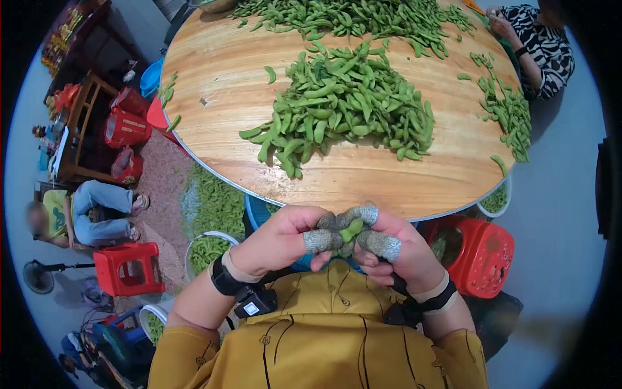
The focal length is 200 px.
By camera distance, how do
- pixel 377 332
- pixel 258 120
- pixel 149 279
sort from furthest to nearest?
pixel 149 279 → pixel 258 120 → pixel 377 332

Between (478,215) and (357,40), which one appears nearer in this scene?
(357,40)

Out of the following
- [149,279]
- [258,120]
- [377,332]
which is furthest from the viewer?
[149,279]

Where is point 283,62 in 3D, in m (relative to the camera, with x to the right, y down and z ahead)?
(-0.049, -0.246, 0.331)

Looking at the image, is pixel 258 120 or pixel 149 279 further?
pixel 149 279

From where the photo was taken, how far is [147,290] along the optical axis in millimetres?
945

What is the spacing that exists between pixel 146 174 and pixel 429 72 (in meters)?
1.80

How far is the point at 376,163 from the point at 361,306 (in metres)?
0.22

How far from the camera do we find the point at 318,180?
0.29 m

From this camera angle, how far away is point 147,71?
107.1 centimetres

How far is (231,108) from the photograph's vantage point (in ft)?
1.08

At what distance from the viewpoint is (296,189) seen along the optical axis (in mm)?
297

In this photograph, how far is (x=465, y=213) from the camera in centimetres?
101.1

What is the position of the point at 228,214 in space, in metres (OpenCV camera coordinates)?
(-0.452, 0.146, 1.060)

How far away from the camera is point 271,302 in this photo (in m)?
0.22

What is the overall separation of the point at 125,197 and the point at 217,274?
1.54m

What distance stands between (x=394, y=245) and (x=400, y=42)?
1.391 feet

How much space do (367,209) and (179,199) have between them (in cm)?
133.7

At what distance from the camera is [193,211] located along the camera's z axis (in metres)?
1.12

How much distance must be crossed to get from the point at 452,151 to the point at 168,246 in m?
1.58

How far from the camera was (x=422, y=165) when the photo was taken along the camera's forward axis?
0.927ft

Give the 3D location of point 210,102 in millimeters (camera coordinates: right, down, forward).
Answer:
(-193, -170, 333)
